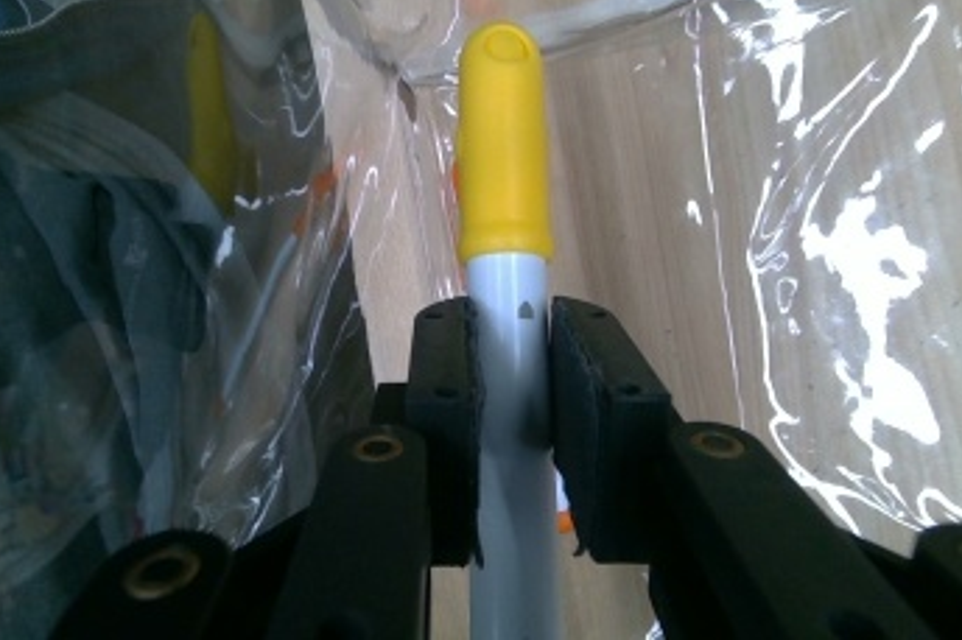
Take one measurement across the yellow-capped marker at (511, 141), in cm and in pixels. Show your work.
Real size ≈ 1.8 cm
Opposite edges: (459, 143), (546, 140)
Size in the image = sqrt((546 - 459)^2 + (143 - 140)^2) = 87 px
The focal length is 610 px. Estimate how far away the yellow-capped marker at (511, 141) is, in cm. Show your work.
Distance from the camera = focal length * real size / size in the image = 610 * 1.8 / 87 = 12.6 cm
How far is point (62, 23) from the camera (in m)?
0.27
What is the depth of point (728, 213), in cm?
20.6
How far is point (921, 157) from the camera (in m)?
0.20
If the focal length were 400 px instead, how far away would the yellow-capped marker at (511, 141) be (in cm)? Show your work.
Distance from the camera = focal length * real size / size in the image = 400 * 1.8 / 87 = 8.3 cm
